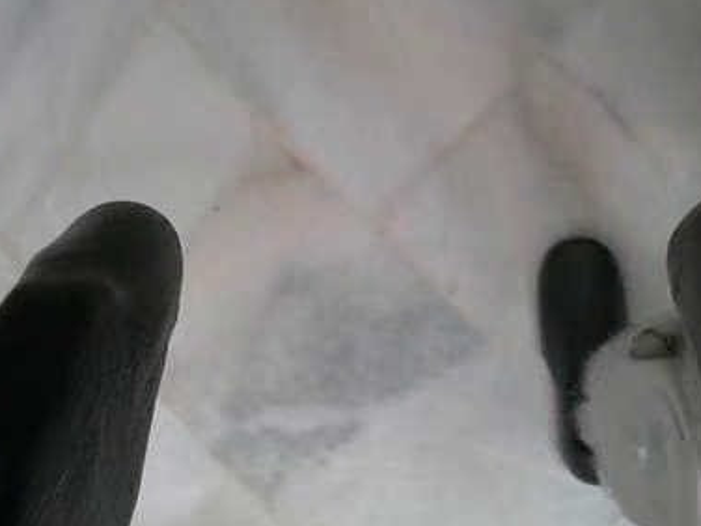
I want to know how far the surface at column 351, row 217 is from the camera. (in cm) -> 61.6 centimetres.
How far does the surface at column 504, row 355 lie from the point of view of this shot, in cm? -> 60.8 centimetres.
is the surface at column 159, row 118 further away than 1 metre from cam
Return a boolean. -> False
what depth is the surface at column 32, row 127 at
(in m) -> 0.651 metres.
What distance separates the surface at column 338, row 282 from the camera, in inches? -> 24.6 inches.
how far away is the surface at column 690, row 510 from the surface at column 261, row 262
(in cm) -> 44.2 centimetres.
